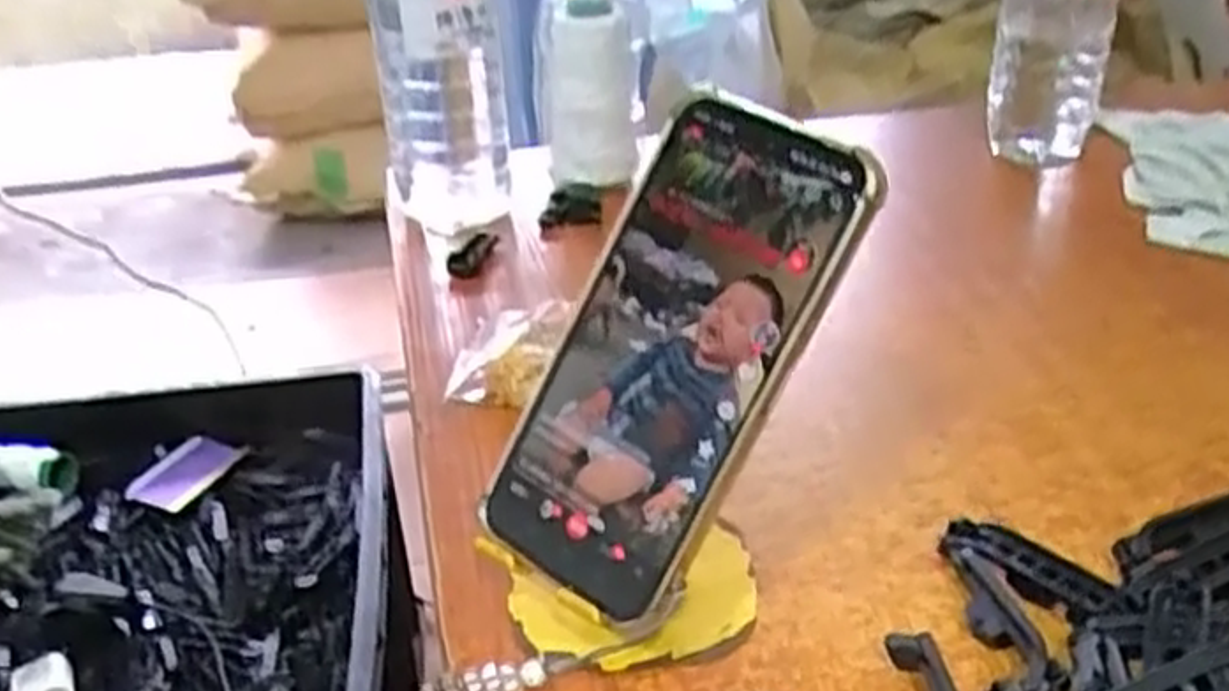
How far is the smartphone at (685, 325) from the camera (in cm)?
39.2
